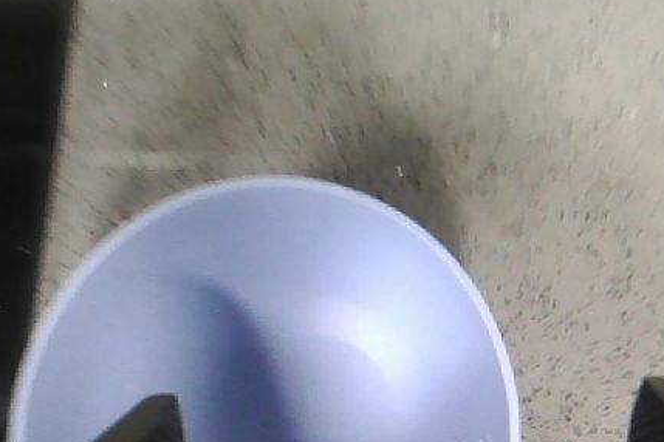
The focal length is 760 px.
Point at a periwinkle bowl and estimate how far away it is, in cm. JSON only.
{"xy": [266, 390], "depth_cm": 28.1}
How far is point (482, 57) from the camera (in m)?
0.314
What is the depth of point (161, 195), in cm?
31.2
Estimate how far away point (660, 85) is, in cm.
30.4
